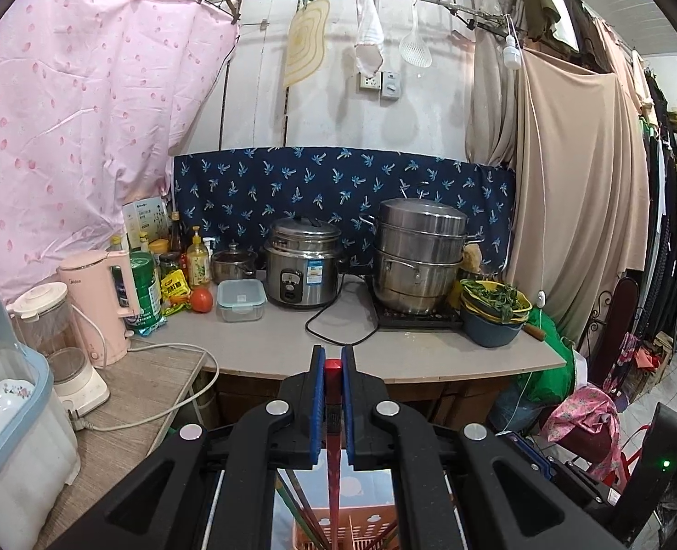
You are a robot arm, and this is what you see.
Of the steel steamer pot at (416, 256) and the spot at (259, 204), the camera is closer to the steel steamer pot at (416, 256).
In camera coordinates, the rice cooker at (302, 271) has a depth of 848 millimeters.
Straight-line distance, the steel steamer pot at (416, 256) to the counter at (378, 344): 267 millimeters.
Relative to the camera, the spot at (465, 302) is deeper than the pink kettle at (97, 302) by 353 millimeters.
